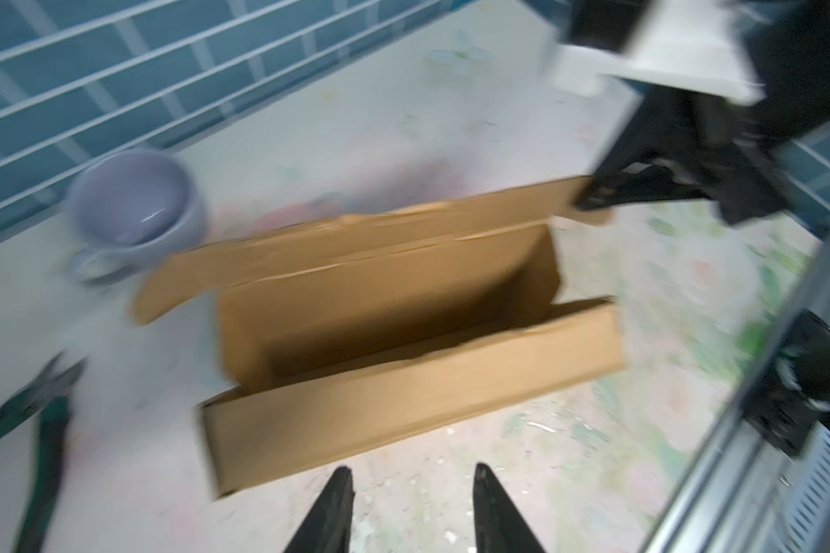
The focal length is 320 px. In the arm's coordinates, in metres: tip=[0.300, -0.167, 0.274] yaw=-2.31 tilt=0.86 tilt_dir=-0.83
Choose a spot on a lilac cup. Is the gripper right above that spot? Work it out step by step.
Lilac cup: at (136, 205)
Going straight down, the gripper lands at: (379, 448)
Offset right in the image ≈ -0.282 m
Offset up in the image ≈ 0.238 m
Image right, in the arm's axes = (cos(yaw), sin(yaw)) = (cos(-2.31), sin(-2.31)) = (-0.674, -0.739)
Image up, in the arm's axes = (-sin(yaw), cos(yaw)) = (0.739, -0.674)
Move = offset right · image right + offset up · image up = -0.282 · (-0.674, -0.739) + 0.238 · (0.739, -0.674) = (0.366, 0.048) m
New position = tip + move = (0.300, -0.167) + (0.366, 0.048) = (0.666, -0.119) m
Distance to move = √(0.366² + 0.048²) = 0.369 m
Lined up (within 0.02 m)? 0.369 ≥ 0.02, so no
